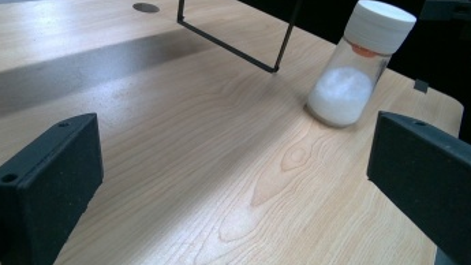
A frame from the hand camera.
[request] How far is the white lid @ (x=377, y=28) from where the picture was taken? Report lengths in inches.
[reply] 11.0 inches
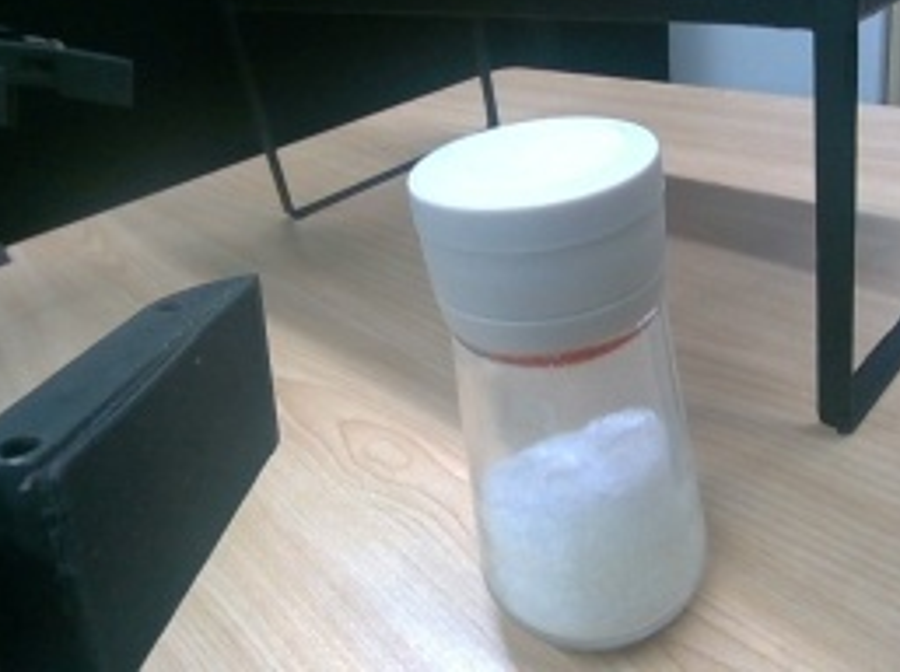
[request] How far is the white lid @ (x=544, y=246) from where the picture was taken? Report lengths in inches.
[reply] 5.8 inches
